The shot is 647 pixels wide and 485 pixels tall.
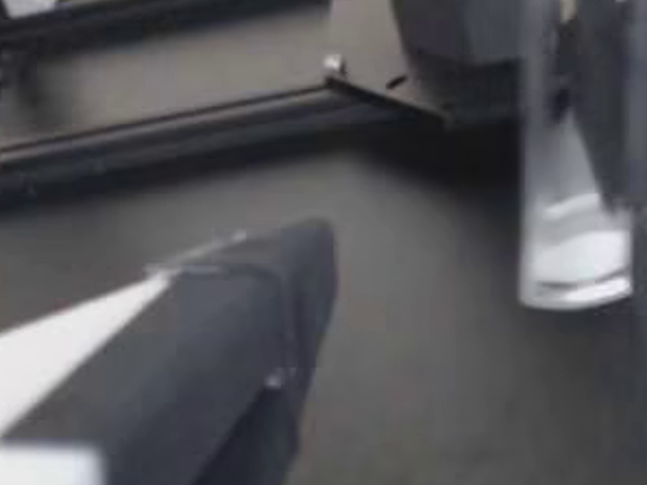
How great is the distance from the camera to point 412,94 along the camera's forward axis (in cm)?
66.3

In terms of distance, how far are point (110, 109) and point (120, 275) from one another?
173 mm

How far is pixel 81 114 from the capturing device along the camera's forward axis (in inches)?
31.16

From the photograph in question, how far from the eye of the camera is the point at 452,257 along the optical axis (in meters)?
0.586

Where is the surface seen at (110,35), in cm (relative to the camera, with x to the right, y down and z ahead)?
(-13.1, -12.8, 87.4)

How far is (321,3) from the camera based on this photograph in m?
0.836

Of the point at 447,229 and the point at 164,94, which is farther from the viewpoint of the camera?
the point at 164,94

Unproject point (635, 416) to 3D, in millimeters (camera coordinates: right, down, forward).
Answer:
(109, 61, 478)

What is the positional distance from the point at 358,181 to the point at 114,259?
119 millimetres

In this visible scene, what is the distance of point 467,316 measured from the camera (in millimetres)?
549

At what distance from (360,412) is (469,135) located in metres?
0.193

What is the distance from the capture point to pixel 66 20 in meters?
0.881

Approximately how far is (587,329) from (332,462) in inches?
4.33

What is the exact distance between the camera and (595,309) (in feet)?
1.745

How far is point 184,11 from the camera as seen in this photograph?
2.868ft

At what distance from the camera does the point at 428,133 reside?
0.675m

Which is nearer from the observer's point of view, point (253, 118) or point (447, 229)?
point (447, 229)

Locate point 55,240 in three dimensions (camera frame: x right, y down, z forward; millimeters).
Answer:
(-128, -1, 683)

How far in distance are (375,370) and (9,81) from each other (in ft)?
1.333

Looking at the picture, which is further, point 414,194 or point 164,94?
point 164,94

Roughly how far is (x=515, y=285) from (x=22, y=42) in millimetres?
440
